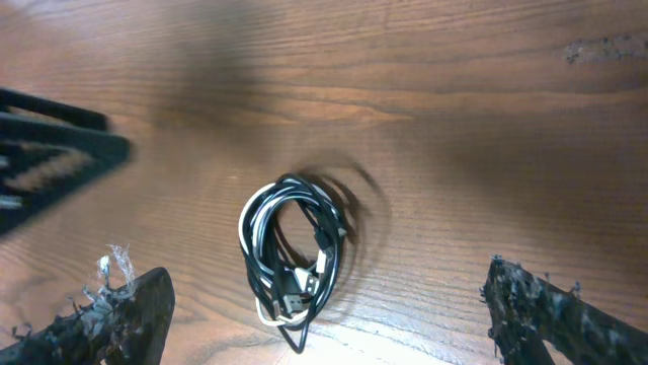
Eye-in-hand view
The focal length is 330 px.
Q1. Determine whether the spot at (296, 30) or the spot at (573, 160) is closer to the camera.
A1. the spot at (573, 160)

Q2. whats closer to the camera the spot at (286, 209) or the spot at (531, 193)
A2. the spot at (531, 193)

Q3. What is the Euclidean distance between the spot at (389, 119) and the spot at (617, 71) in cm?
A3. about 14.4 cm

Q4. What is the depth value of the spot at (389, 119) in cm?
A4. about 25.7 cm

